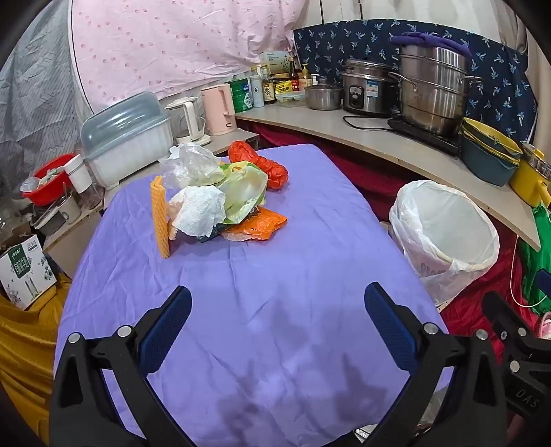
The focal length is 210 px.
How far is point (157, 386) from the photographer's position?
177 millimetres

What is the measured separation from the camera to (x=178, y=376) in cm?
19.2

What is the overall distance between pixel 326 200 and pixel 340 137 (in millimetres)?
298

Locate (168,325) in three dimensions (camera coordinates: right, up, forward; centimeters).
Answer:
(-4.9, -4.7, 7.9)

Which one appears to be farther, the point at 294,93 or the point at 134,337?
the point at 294,93

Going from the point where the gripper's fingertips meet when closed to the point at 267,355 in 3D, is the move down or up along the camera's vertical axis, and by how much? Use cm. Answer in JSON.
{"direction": "down", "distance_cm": 12.3}

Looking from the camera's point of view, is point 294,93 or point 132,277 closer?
point 132,277

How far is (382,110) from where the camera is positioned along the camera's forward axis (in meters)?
0.75

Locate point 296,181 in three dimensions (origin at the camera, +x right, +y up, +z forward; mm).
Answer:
(47, 98, 490)

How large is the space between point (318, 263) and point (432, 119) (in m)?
0.63

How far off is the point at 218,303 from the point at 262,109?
1.02 metres

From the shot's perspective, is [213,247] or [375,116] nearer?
[213,247]

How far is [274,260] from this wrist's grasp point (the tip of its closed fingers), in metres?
0.20

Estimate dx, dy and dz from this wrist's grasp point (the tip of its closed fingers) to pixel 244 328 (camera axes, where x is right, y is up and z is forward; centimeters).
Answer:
(-4.0, -10.0, 11.4)

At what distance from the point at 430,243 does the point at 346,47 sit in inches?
45.90

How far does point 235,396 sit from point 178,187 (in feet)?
1.08

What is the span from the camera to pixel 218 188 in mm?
292

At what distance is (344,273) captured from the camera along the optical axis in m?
0.30

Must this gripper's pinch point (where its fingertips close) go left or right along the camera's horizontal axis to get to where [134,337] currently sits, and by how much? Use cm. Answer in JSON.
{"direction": "left", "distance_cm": 5.5}

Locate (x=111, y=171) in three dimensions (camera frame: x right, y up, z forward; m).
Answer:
(-0.642, 0.204, 0.624)

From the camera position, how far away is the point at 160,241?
318 millimetres

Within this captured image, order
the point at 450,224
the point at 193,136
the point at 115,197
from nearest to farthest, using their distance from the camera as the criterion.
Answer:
the point at 450,224 → the point at 115,197 → the point at 193,136

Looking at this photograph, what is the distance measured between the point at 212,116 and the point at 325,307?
931 millimetres

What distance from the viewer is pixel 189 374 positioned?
196 millimetres

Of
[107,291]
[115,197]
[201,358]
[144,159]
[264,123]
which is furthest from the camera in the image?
[264,123]

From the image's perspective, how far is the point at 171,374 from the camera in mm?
193

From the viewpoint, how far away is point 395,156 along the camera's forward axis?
1.606 ft
